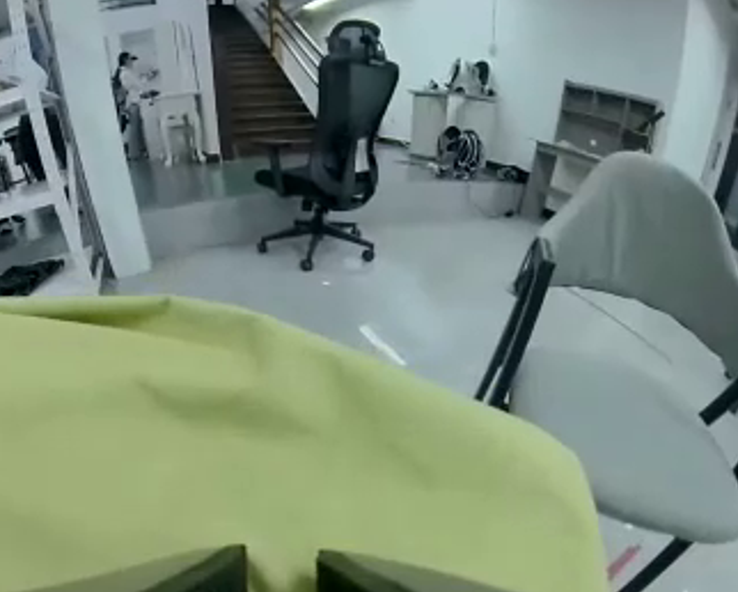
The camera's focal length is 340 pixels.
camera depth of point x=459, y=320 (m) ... 1.55
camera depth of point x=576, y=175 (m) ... 3.05
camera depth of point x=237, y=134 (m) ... 3.67
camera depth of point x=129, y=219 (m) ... 1.59
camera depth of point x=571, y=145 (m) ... 2.97
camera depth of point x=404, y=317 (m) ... 1.51
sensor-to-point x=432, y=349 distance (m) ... 1.32
